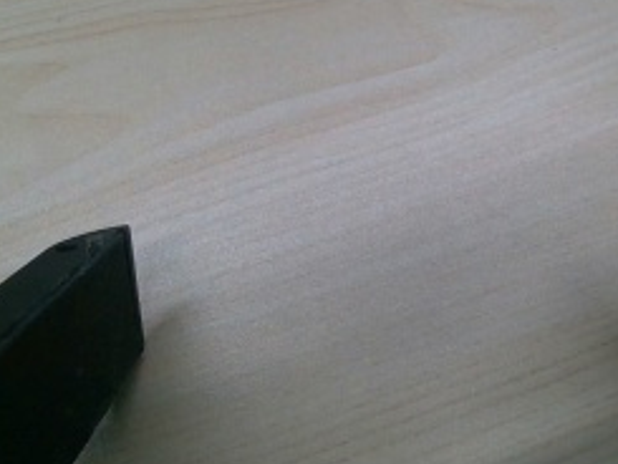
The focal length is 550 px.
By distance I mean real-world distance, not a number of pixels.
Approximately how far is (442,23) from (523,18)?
20 millimetres

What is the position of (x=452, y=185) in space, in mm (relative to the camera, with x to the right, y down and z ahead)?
(29, -9, 109)

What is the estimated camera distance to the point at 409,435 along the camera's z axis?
0.290ft

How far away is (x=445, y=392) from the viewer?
0.091 metres

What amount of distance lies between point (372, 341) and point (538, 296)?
0.104 ft

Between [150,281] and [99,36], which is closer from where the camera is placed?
[150,281]

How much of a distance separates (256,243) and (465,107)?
55 millimetres

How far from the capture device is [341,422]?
9.0 centimetres

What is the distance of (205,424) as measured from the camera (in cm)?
9.2

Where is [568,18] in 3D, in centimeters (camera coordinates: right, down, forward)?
(6.3, -5.2, 12.8)

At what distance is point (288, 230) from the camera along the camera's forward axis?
107mm

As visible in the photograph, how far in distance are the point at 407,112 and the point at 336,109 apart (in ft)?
0.051

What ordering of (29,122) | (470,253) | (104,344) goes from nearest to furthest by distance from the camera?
(104,344)
(470,253)
(29,122)

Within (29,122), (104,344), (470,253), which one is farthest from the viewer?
(29,122)

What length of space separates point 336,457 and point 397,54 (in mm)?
88

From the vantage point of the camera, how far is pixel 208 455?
90 mm

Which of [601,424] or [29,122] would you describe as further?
[29,122]

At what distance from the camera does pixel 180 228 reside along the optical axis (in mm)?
109

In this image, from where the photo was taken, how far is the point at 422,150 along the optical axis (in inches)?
4.47

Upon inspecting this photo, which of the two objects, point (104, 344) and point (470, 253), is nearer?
point (104, 344)

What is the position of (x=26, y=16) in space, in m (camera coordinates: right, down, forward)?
(-0.070, -0.054, 0.139)

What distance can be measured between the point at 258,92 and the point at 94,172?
39mm

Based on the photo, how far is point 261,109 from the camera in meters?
0.121
